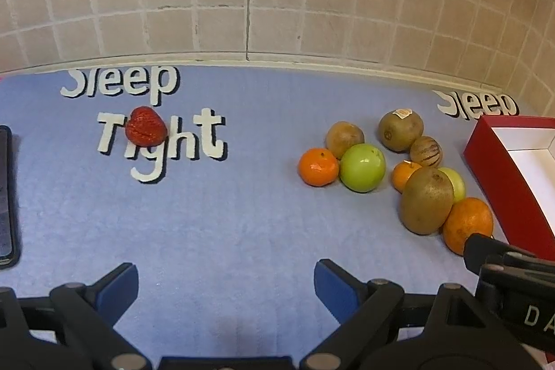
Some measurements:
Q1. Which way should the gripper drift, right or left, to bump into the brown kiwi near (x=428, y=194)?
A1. right

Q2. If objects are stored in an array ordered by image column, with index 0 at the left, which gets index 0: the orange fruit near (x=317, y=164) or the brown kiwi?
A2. the orange fruit

